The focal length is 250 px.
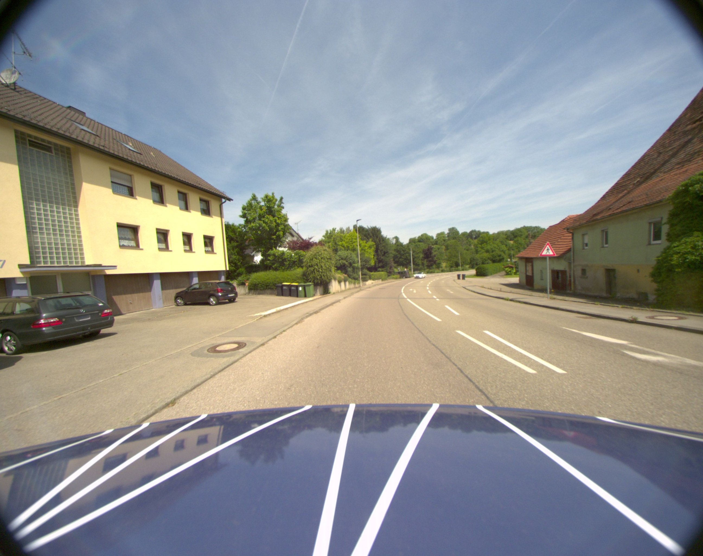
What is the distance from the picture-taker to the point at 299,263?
20.6 meters

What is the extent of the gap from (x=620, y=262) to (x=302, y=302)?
59.8ft

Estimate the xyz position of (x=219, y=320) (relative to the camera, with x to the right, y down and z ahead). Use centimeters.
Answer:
(-550, 161, 1014)

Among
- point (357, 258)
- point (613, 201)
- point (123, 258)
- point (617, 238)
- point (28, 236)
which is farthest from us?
point (357, 258)

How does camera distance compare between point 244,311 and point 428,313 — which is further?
point 244,311

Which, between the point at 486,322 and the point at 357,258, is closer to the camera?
the point at 486,322

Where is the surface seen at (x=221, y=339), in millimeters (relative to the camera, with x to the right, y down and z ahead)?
(-3595, 1590, 6745)

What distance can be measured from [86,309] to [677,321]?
17966 millimetres

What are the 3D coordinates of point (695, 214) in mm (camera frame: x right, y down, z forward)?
(11943, -2311, 8600)

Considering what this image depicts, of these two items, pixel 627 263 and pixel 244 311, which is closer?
pixel 244 311

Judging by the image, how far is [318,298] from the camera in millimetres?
17693

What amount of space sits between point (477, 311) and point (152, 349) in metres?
12.0

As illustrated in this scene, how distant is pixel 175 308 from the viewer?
1517 cm

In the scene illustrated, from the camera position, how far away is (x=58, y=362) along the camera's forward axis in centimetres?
589

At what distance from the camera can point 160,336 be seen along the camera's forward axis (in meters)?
7.76

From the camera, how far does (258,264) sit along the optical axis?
2331cm

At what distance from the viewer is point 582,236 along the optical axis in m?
17.8

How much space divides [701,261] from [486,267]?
175 feet

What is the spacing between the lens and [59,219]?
428 inches

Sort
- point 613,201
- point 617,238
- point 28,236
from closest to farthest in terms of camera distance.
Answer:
point 28,236, point 617,238, point 613,201

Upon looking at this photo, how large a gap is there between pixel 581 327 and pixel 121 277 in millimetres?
20278

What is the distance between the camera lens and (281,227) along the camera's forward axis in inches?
857

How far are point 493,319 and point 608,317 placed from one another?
3.69 metres
